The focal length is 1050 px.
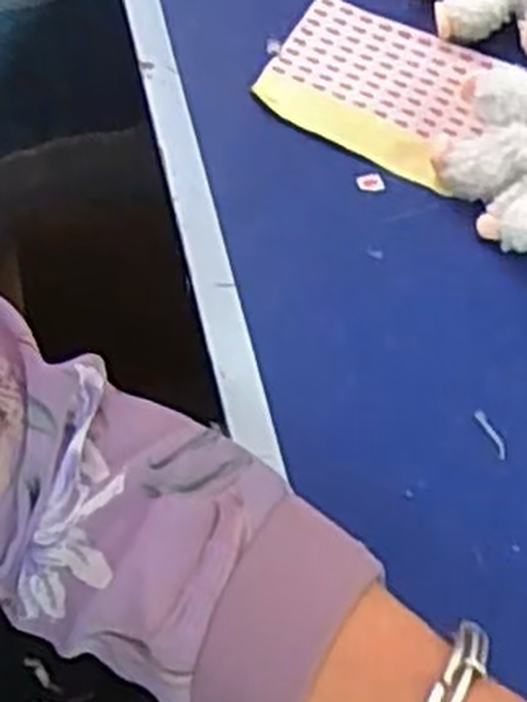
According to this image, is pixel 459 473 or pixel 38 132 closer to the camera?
pixel 459 473

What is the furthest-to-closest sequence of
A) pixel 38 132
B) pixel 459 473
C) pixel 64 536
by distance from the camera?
1. pixel 38 132
2. pixel 459 473
3. pixel 64 536

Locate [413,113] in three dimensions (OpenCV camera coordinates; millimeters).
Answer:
(80, -126, 554)

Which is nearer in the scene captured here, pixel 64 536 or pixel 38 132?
pixel 64 536

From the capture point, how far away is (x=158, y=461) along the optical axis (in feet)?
1.26

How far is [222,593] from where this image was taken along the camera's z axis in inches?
14.29

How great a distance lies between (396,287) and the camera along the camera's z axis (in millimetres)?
501

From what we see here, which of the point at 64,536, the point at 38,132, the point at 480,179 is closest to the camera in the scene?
the point at 64,536

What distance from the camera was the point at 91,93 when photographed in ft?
2.32

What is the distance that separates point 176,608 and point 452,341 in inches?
7.68

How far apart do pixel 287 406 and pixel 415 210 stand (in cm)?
12.7

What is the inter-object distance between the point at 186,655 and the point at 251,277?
0.20 metres

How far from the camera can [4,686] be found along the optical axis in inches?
21.01

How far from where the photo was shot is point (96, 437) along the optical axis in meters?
0.39

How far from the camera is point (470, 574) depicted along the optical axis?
1.431 ft

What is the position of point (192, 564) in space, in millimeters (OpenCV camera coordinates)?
(-24, 73, 366)

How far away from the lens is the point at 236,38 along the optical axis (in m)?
0.56

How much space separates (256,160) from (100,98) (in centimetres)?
22.3

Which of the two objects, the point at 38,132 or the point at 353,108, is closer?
the point at 353,108

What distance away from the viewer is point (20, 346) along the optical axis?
1.258 ft

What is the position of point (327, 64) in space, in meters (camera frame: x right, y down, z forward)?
(0.035, -0.155, 0.565)

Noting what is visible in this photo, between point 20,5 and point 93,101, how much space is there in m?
0.10

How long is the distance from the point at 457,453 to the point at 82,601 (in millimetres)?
176
